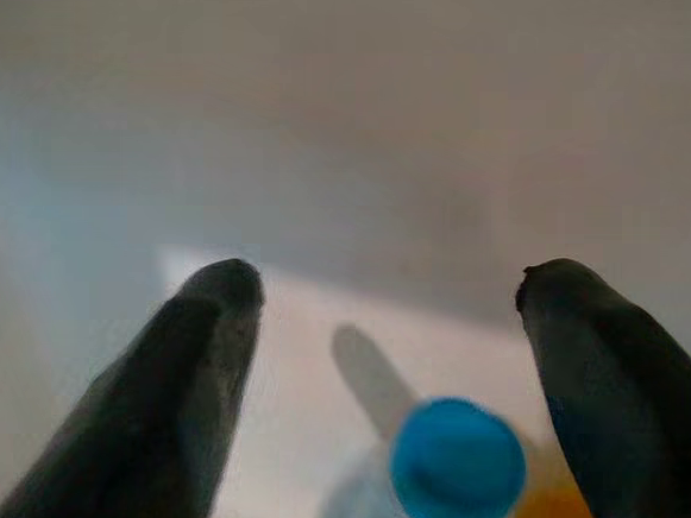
Depth estimate for the spot at (247, 332), please.
A: 8.6 centimeters
B: 6.2 centimeters
A

The spot at (357, 428) vs the spot at (242, 361): how much deeper into the scene is the first?
A: 9.3 centimeters
B: 17.3 centimeters
A

closer one? the spot at (347, 435) / the spot at (577, 321)
A: the spot at (577, 321)
B: the spot at (347, 435)
A

How far away does the spot at (140, 359) sit from the point where this was shot?
A: 1.8 centimeters
B: 3.4 centimeters
C: 6.4 centimeters
C

At what distance from the camera does the spot at (614, 347) appear?
A: 3.2 centimeters
B: 14.2 centimeters
C: 30.0 centimeters
D: 6.7 centimeters
D

